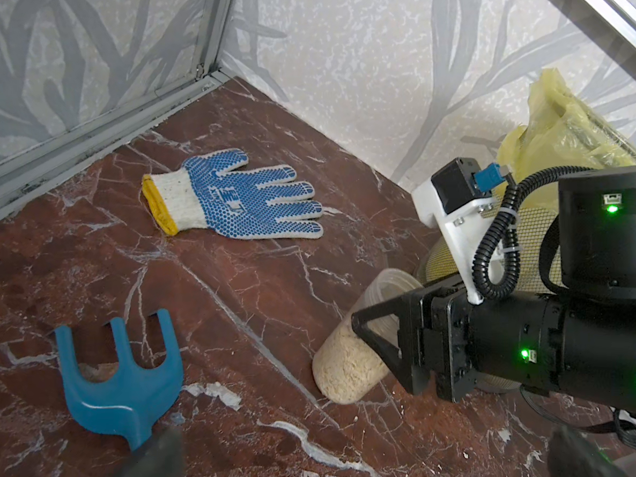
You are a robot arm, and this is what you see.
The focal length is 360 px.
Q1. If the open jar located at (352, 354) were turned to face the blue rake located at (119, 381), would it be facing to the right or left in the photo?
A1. Left.

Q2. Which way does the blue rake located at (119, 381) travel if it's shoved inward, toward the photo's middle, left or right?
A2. Right.

